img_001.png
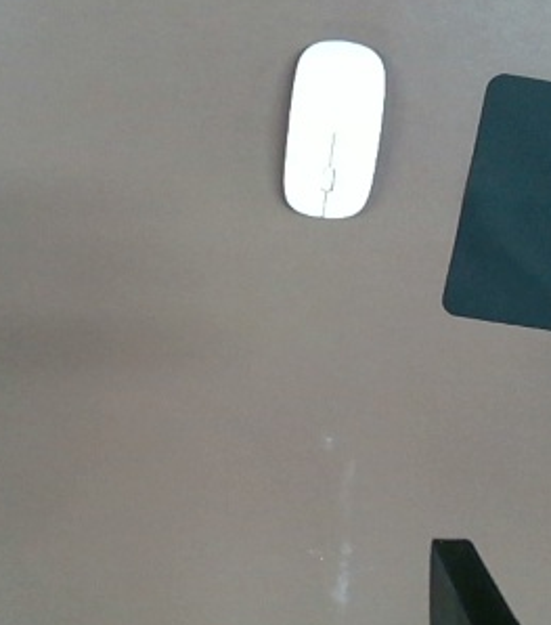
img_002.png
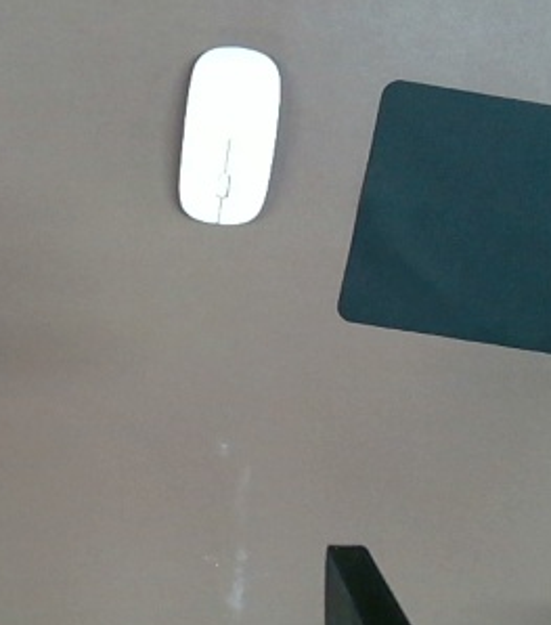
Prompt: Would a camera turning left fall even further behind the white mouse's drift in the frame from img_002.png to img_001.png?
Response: yes

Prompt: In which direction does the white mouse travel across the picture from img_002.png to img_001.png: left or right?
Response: right

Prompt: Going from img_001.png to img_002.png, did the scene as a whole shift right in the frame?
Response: no

